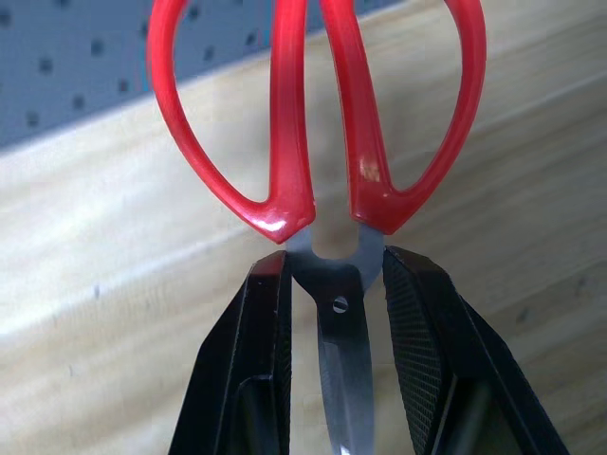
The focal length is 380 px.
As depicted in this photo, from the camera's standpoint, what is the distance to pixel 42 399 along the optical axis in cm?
15.2

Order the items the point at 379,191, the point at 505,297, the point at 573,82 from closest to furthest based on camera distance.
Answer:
the point at 379,191, the point at 505,297, the point at 573,82

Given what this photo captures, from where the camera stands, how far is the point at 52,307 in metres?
0.163

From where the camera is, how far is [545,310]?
0.143 meters

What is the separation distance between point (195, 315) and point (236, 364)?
0.103 metres

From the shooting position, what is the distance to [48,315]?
162 mm

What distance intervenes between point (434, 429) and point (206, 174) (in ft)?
0.239

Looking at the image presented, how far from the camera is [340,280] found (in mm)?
92

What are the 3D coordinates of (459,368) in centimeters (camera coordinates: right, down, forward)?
(2.5, 2.2, 5.9)

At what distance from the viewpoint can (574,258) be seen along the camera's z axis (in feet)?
0.487

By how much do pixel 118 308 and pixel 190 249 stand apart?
0.130 feet

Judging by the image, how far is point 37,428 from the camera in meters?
0.148

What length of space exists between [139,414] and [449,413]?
132 millimetres

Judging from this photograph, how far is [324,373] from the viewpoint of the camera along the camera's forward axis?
0.313 ft

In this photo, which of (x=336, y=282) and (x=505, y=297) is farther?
(x=505, y=297)

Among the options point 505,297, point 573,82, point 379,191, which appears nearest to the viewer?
point 379,191

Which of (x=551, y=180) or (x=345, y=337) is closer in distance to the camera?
(x=345, y=337)

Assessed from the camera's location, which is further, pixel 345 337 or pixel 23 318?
pixel 23 318

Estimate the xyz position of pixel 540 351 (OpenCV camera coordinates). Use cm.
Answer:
(9.1, 4.6, 14.0)

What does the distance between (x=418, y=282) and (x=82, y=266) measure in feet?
0.502

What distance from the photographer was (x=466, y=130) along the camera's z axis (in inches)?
3.63

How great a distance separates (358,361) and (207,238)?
3.92 inches

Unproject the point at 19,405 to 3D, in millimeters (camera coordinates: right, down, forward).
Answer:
(-115, 72, 151)
